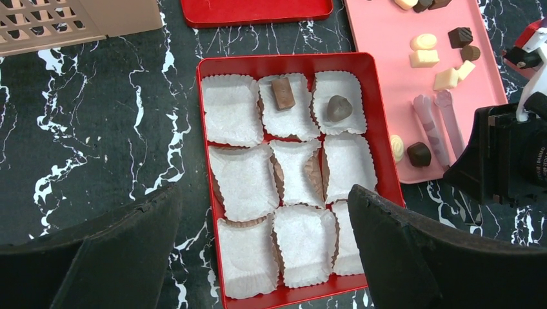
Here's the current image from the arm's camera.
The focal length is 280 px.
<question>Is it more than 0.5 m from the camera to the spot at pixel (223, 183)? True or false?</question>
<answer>False</answer>
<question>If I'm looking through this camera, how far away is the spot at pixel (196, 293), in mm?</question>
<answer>~297 mm</answer>
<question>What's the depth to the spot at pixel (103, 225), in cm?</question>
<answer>~8.8 cm</answer>
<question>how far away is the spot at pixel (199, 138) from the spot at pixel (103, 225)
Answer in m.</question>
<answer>~0.243 m</answer>
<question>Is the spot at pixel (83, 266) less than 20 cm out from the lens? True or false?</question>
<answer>True</answer>
